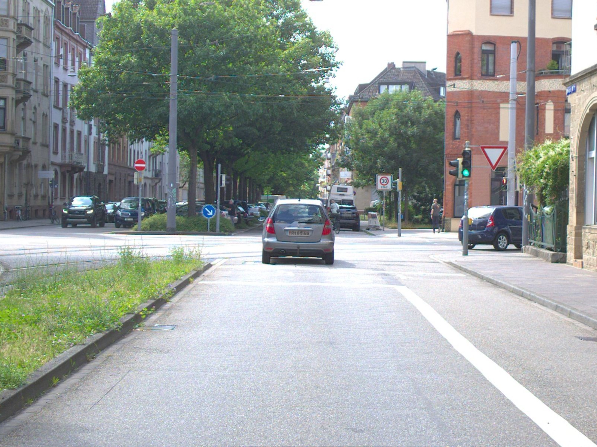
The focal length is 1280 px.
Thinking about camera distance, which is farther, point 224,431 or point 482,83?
point 482,83

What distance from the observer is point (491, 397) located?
1025 centimetres

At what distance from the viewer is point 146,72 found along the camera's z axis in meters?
62.0

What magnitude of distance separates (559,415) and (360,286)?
13431 millimetres

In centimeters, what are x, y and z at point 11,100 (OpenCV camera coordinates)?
(-1752, -749, 7810)

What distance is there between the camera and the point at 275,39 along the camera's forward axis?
218 ft

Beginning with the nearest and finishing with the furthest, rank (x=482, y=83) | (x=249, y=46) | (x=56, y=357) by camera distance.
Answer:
(x=56, y=357) → (x=249, y=46) → (x=482, y=83)

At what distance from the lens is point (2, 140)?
7706 centimetres

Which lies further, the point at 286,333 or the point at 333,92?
the point at 333,92

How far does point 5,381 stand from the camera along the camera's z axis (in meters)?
9.63

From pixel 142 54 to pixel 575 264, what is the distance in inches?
1406

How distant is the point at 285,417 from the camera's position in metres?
9.19

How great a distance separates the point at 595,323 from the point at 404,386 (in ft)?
23.1

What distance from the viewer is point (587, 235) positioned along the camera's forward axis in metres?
30.3

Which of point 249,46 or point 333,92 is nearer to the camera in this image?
point 249,46

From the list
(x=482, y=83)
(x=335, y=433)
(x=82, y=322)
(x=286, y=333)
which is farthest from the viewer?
(x=482, y=83)

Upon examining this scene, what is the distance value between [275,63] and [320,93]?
6935 millimetres

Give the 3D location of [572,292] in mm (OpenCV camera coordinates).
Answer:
(4687, 1182, 21777)

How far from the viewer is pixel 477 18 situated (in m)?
69.2

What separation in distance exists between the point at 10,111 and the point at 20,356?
69050mm

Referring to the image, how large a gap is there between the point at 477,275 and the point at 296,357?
15.2m

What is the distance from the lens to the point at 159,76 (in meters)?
63.3

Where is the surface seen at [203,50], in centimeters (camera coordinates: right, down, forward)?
(-515, -932, 6926)
